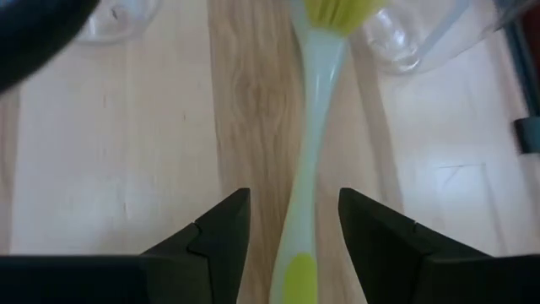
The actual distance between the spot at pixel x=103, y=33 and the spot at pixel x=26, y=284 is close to 11.7 centimeters.
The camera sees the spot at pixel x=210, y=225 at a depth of 7.2 centimeters.
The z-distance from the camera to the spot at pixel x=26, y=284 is 3.6 centimeters.
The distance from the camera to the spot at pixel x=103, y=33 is 11.9 centimeters.
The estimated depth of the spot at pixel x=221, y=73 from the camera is 12.6 centimeters.
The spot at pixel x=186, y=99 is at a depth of 12.0 centimeters.
